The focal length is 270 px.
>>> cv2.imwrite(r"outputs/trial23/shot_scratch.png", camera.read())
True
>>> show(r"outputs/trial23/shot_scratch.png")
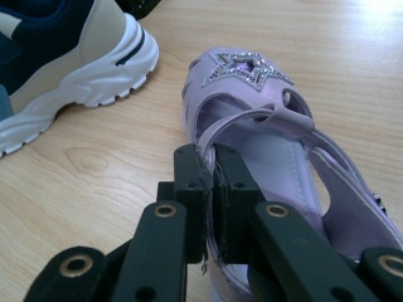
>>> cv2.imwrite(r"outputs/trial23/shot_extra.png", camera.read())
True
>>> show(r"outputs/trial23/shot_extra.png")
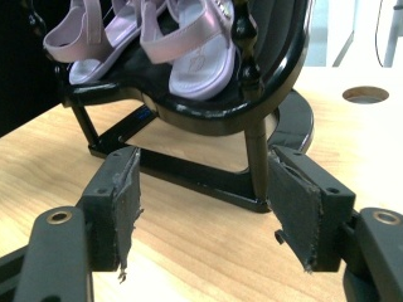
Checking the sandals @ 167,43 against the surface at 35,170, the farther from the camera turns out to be the surface at 35,170.
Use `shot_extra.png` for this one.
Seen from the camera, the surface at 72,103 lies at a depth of 29.4 centimetres.
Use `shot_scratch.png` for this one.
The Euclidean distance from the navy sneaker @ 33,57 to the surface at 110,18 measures 6.3 centimetres.
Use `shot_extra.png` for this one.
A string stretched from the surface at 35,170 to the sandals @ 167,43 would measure 31.0 centimetres.
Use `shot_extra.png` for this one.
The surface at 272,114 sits 36.3 centimetres from the camera.
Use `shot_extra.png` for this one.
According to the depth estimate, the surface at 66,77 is 31.3 centimetres from the camera.
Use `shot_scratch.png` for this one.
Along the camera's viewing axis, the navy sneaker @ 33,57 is 18.7 centimetres out.
